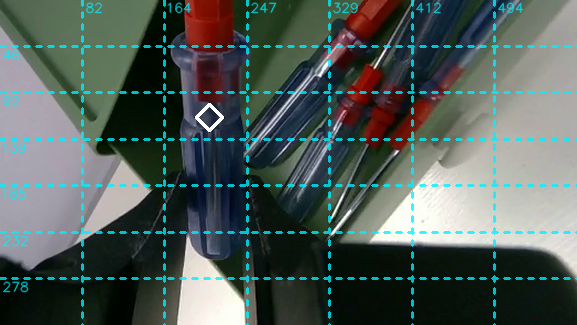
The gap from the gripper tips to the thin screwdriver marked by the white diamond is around 3.6 centimetres.
